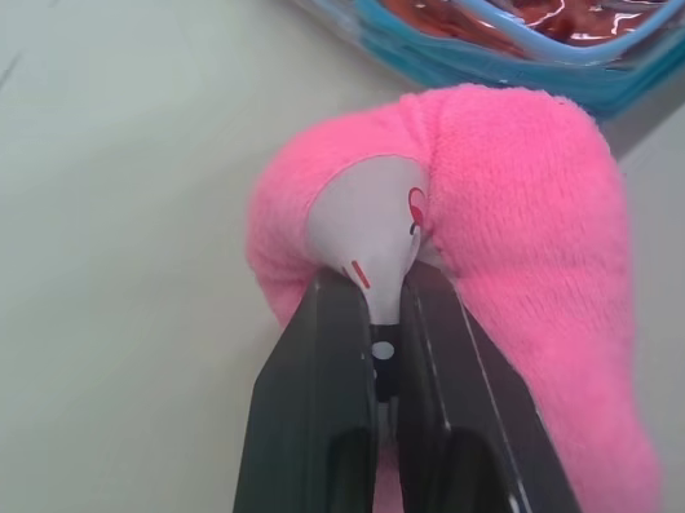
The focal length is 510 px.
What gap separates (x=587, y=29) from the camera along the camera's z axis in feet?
0.461

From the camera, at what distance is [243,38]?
0.189 metres

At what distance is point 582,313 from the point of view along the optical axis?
9.0 centimetres

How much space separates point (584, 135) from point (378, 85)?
86 mm

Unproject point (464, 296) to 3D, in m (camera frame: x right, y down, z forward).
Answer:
(0.023, 0.007, 0.096)

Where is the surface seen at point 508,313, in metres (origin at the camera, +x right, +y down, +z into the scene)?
(0.030, 0.010, 0.093)

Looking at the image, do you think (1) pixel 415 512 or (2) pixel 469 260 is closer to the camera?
(1) pixel 415 512

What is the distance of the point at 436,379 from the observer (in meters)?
0.064

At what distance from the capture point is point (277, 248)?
100 mm

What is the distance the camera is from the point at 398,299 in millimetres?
81

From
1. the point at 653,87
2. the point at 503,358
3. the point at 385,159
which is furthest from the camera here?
the point at 653,87

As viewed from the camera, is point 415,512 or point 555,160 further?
point 555,160

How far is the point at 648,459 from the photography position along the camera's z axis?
0.265 feet

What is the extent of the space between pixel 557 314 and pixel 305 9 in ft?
0.499

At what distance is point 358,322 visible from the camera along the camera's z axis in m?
0.071

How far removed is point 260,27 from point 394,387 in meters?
0.160

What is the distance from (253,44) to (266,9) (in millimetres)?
17

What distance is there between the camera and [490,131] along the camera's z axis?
98 mm

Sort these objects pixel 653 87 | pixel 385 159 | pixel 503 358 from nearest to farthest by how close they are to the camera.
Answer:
pixel 503 358, pixel 385 159, pixel 653 87

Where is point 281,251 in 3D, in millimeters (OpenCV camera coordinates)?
(-12, -1, 99)

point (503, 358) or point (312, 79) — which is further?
point (312, 79)

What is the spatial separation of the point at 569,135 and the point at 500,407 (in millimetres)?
60
